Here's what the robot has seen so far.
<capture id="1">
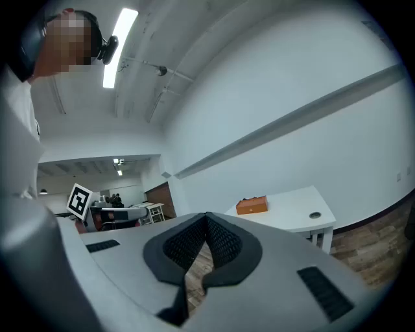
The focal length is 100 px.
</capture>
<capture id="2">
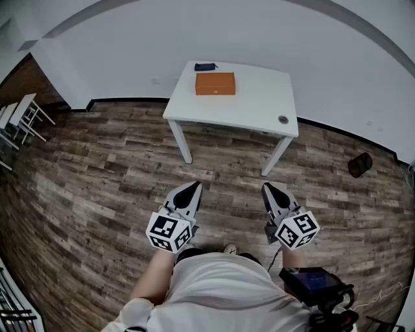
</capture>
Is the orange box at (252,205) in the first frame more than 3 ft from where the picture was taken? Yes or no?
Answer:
no
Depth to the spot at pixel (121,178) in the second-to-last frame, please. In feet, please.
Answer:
16.4 ft
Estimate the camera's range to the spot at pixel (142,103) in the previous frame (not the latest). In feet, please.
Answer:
6.5 ft
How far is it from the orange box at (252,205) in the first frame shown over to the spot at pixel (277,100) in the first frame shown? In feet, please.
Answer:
3.5 ft
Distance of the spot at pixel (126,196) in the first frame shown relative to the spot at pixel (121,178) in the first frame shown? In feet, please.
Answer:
3.9 ft
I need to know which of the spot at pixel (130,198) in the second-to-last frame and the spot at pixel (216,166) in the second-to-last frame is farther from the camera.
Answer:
the spot at pixel (130,198) in the second-to-last frame
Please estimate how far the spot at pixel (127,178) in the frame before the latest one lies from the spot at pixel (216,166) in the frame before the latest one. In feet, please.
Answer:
21.3 ft
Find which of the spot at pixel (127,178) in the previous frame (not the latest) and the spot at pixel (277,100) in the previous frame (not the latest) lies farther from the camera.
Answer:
the spot at pixel (127,178) in the previous frame (not the latest)
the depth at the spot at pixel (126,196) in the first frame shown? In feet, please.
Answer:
16.3 ft
